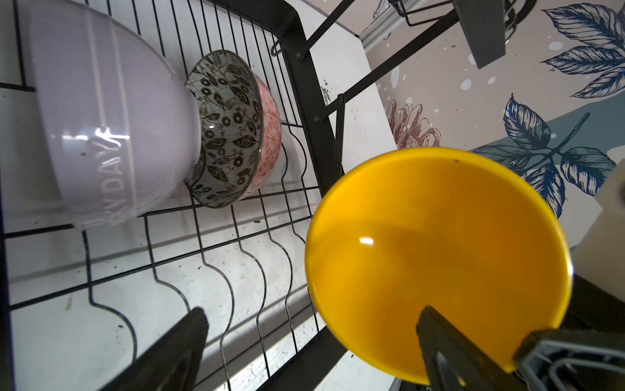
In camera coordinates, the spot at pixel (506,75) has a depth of 50.5 centimeters.
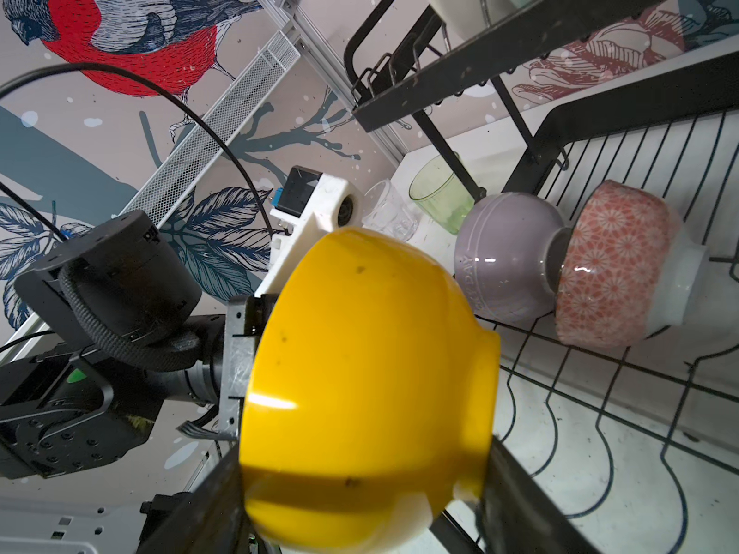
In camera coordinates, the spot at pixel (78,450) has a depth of 18.5 centimeters.
